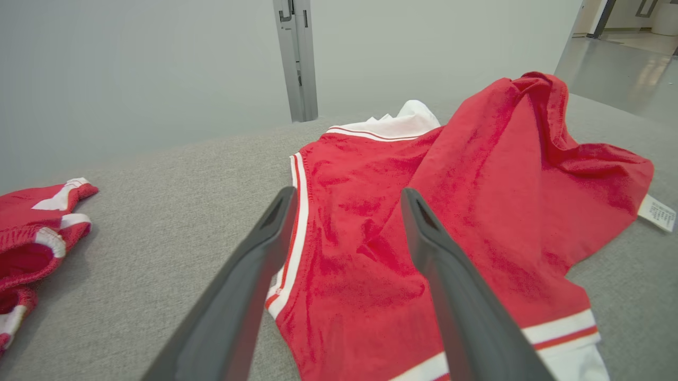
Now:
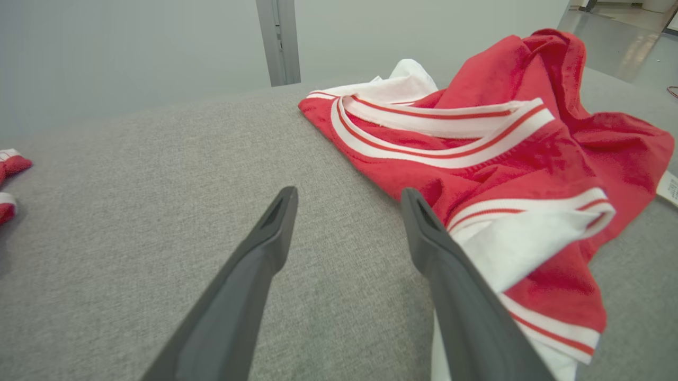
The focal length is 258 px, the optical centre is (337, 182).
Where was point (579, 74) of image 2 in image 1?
[563, 110]
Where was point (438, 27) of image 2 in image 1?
[444, 63]
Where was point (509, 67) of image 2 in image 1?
[500, 106]
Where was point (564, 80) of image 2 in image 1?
[549, 116]
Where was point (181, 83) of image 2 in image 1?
[212, 119]
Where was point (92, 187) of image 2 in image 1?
[151, 210]
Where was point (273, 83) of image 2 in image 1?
[294, 120]
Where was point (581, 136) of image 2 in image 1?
[568, 165]
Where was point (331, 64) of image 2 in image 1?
[345, 99]
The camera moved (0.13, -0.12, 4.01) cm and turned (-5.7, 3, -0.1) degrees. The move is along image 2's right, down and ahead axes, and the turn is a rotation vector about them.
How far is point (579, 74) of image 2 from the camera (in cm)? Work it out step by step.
Match in image 1: (563, 110)
Lens distortion: too large to triangulate
Estimated depth ~ 22.6 cm
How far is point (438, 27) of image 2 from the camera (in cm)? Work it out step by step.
Match in image 1: (444, 63)
Lens distortion: small
Corrected for the turn = (444, 63) rotated by (5.7, -3, 0.1) degrees = (434, 33)
Parallax in y = 33 - 27 = 6 px, too small to triangulate
Estimated depth ~ 69.0 cm
